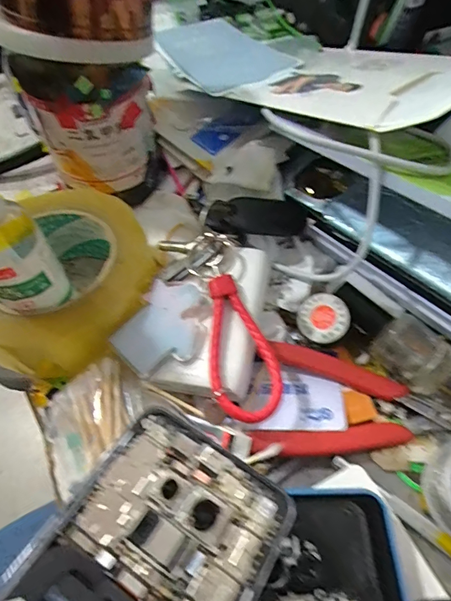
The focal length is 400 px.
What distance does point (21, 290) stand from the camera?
0.217 m

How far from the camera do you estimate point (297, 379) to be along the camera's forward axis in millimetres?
245

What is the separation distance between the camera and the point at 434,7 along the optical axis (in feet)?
1.058

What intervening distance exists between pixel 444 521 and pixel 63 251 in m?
0.292

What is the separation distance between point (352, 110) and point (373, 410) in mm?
176

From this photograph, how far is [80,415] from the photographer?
9.14 inches

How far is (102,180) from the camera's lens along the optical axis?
1.005ft

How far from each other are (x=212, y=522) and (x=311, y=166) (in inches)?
9.85

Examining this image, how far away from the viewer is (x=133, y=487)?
16.1 cm

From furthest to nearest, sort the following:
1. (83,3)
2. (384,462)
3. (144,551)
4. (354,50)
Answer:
(354,50)
(83,3)
(384,462)
(144,551)

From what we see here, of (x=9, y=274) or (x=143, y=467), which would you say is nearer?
(x=143, y=467)

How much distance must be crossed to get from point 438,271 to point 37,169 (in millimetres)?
349

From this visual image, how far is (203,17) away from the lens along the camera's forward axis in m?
0.449

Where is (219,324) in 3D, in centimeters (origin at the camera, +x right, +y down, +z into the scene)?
(-0.4, 1.4, 23.5)

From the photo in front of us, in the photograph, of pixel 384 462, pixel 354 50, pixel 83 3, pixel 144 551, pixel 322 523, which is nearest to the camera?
pixel 144 551

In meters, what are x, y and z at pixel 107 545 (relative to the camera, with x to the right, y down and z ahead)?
(-0.043, 0.089, 0.148)

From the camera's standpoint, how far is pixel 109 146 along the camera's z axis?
0.289 metres

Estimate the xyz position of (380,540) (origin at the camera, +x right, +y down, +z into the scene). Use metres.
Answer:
(0.070, 0.108, 0.183)

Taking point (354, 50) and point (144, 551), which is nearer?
point (144, 551)

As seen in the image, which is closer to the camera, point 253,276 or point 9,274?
point 9,274

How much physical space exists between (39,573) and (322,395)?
6.26 inches

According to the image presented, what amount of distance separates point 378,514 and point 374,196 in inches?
6.23

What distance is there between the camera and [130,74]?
0.895ft
